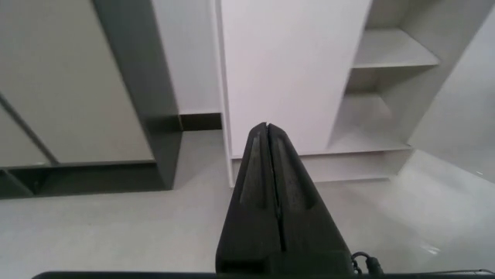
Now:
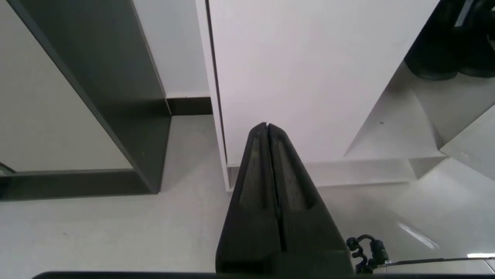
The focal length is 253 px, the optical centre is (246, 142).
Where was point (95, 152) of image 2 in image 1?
[126, 143]
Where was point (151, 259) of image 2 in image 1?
[165, 243]
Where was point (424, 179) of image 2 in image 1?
[401, 174]
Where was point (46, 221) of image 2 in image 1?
[73, 214]
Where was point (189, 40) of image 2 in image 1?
[200, 65]
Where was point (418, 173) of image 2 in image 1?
[395, 168]
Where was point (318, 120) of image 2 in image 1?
[301, 111]
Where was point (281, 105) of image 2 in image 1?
[271, 97]
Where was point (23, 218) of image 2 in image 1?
[54, 212]
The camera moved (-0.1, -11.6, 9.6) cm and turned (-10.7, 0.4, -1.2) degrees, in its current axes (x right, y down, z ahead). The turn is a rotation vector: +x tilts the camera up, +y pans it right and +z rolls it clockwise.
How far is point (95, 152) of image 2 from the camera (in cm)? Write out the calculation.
In image 1: (126, 143)
Lens distortion: small
Without the rotation = (126, 143) rotated by (10.7, -0.4, 1.2) degrees = (122, 93)
Parallax in y = 93 − 152 = -59 px
Pixels from centre = 93 − 142 = -49 px
Depth = (focal length × move down − pixels from centre × move ahead) / parallax = (253 × (-11.6) − (-49) × 9.6) / (-59) = (-2934.8 − (-470.4)) / (-59) = -2464.4 / (-59) = 41.8 cm
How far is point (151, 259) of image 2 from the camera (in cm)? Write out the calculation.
In image 1: (165, 243)
Lens distortion: small
Without the rotation = (165, 243) rotated by (10.7, -0.4, 1.2) degrees = (166, 190)
Parallax in y = 190 − 259 = -69 px
Pixels from centre = 190 − 142 = 48 px
Depth = (focal length × move down − pixels from centre × move ahead) / parallax = (253 × (-11.6) − 48 × 9.6) / (-69) = (-2934.8 − 460.8) / (-69) = -3395.6 / (-69) = 49.2 cm
